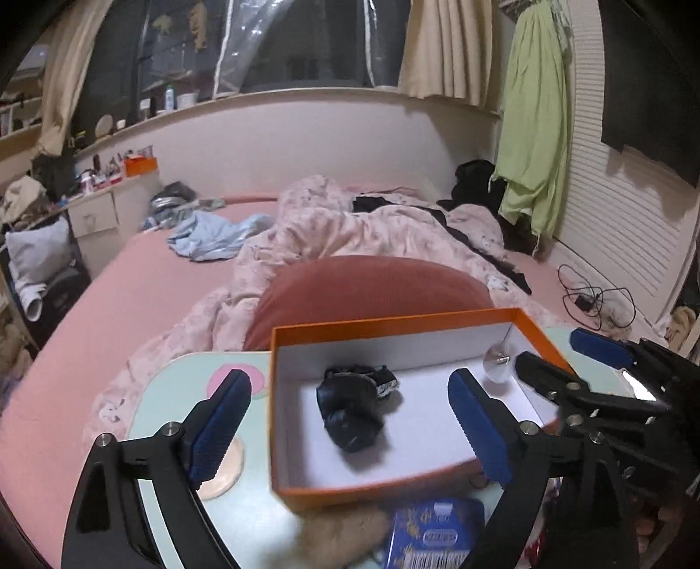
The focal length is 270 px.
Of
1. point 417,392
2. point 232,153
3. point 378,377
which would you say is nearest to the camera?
point 378,377

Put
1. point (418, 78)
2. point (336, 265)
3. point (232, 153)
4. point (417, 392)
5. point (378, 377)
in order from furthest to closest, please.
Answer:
point (232, 153) > point (418, 78) > point (336, 265) > point (417, 392) > point (378, 377)

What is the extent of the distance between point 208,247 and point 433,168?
3.632 ft

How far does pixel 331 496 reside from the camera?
10.8 cm

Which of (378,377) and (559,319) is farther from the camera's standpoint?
(559,319)

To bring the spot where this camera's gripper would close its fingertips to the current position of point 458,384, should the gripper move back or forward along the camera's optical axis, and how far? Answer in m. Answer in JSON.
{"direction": "back", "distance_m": 0.034}

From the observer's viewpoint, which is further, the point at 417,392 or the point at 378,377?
the point at 417,392

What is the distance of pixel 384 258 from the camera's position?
0.37m

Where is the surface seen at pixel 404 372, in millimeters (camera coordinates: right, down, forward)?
(52, 71, 245)

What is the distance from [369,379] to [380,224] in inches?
18.95

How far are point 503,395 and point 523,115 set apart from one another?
1.04 metres

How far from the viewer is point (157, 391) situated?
203 mm

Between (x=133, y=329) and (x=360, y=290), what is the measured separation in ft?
1.87

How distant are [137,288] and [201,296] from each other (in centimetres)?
26.2

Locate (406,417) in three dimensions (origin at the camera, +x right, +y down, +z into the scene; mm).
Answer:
(48, 100, 205)

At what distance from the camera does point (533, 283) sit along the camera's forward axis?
73.0 cm

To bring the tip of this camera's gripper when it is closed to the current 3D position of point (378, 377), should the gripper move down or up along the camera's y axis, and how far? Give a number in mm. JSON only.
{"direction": "down", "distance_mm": 28}

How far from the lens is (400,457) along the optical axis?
17.5cm

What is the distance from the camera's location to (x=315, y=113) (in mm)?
1039

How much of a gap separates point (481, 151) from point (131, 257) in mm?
1716

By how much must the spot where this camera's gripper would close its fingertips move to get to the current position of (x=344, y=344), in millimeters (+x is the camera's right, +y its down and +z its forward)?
(-3, 3, 84)

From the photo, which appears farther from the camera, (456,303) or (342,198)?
(342,198)

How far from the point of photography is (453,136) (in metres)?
1.12

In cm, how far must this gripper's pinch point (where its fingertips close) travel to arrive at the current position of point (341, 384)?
5.8

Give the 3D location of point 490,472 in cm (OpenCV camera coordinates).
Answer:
(4.3, 5.4, 6.2)

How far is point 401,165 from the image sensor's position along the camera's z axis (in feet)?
3.98

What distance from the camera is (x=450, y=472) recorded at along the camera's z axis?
11.5 cm
